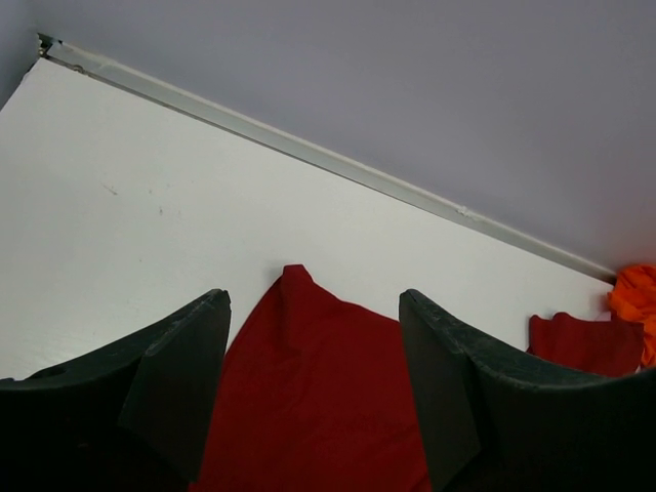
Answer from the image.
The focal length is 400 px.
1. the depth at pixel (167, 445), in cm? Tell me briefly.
Estimated at 9.2 centimeters.
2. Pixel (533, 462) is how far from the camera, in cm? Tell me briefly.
5.8 centimeters.
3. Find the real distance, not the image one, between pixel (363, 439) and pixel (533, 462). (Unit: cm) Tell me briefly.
40.9 centimeters or so.
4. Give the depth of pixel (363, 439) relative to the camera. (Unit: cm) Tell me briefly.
The camera is 42.9 centimeters from pixel (363, 439).
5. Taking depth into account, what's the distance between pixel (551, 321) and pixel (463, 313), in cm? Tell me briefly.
roughly 16.2 centimeters
